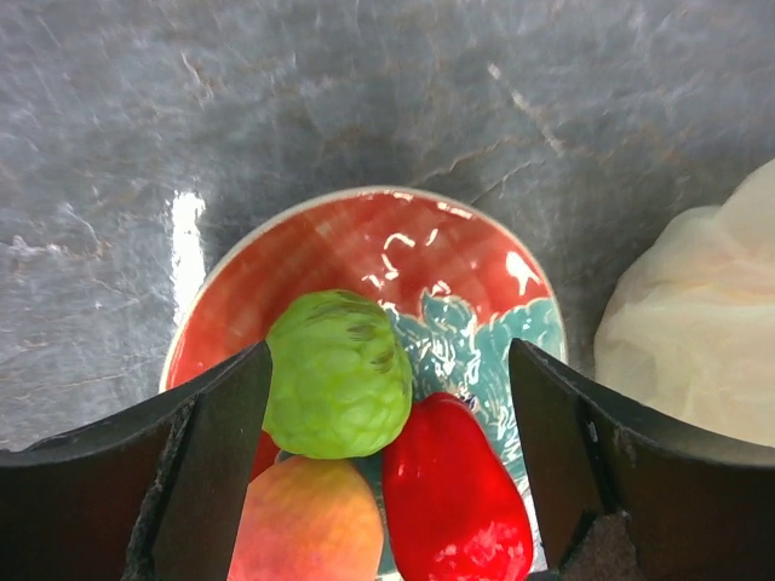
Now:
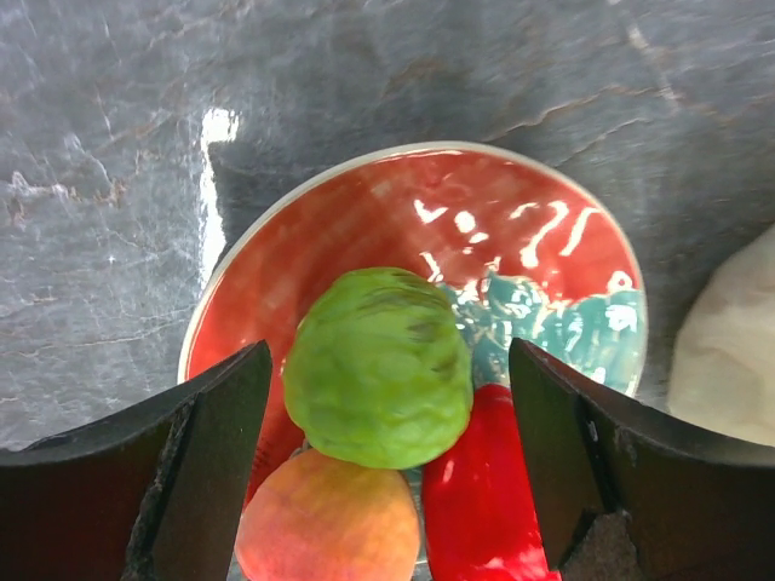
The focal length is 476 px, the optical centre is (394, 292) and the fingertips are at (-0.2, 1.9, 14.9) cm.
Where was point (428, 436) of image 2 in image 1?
[372, 419]
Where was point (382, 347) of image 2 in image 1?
[328, 347]
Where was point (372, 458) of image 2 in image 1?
[328, 445]
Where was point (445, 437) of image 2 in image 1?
[388, 421]
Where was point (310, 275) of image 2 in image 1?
[270, 305]
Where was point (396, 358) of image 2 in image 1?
[339, 354]
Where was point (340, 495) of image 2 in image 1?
[307, 492]
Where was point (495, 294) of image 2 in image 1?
[432, 313]
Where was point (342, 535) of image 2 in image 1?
[308, 525]
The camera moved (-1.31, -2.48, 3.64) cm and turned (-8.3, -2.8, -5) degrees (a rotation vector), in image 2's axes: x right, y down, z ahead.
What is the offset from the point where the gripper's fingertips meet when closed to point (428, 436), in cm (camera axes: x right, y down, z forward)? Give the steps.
Same point in image 1: (372, 419)
Lens distortion: small
Without the rotation = (372, 419) rotated by (8.3, 2.8, 5) degrees = (388, 346)
Parallax in y = 346 - 436 = -90 px
Pixels from centre = 346 - 292 = 54 px
Depth = (focal length * move down - pixels from centre * move ahead) / parallax = (476 * (-2.48) - 54 * 3.64) / (-90) = (-1180.48 - 196.56) / (-90) = -1377.04 / (-90) = 15.3 cm
Right of the camera = (x - centre x) * depth / focal length = (428 - 394) * 15.3 / 476 = 1.1 cm
Down from the camera = (y - centre y) * depth / focal length = (436 - 292) * 15.3 / 476 = 4.6 cm
Offset = (right, down, depth) - fingertips = (1.1, 4.6, 15.3) - (-0.2, 1.9, 14.9) = (1.3, 2.7, 0.4) cm
If I closed now, would that point be between the fingertips? no
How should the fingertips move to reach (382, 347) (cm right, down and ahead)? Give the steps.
Same point in image 1: (328, 347)
Lens distortion: small
Without the rotation = (328, 347) rotated by (8.3, 2.8, 5) degrees = (350, 273)
Parallax in y = 273 - 347 = -74 px
Pixels from centre = 273 - 292 = -19 px
Depth = (focal length * move down - pixels from centre * move ahead) / parallax = (476 * (-2.48) - (-19) * 3.64) / (-74) = (-1180.48 - (-69.16)) / (-74) = -1111.32 / (-74) = 15.0 cm
Right of the camera = (x - centre x) * depth / focal length = (382 - 394) * 15.0 / 476 = -0.4 cm
Down from the camera = (y - centre y) * depth / focal length = (347 - 292) * 15.0 / 476 = 1.7 cm
Offset = (right, down, depth) - fingertips = (-0.4, 1.7, 15.0) - (-0.2, 1.9, 14.9) = (-0.2, -0.2, 0.1) cm
If I closed now, would that point be between the fingertips? yes
